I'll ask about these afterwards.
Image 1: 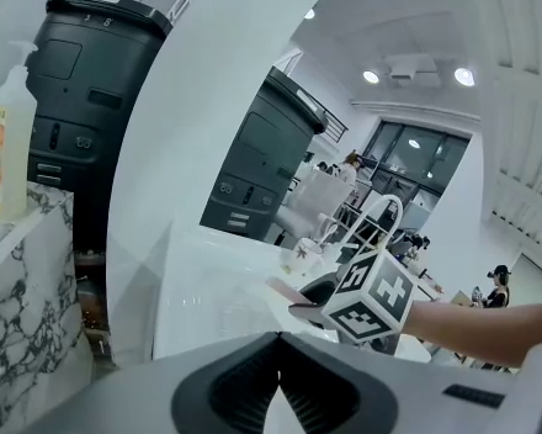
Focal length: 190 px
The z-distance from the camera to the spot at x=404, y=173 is 520 cm.
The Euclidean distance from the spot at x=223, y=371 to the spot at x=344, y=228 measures 341 cm.
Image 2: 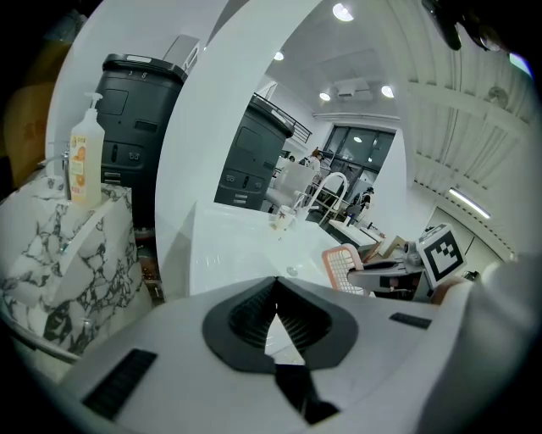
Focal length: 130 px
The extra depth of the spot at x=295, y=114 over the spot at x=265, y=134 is 468 cm.
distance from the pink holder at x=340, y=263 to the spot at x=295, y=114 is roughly 739 cm
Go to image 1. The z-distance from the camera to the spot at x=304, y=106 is 71 cm.
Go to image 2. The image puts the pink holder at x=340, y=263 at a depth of 23 cm.
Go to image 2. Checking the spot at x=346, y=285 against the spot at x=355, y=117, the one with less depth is the spot at x=346, y=285.
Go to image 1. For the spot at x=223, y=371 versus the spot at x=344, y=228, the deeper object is the spot at x=344, y=228.
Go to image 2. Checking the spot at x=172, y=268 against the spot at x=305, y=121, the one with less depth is the spot at x=172, y=268.
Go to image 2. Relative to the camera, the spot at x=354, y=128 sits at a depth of 506 cm.
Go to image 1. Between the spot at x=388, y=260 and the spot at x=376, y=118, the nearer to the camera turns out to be the spot at x=388, y=260.
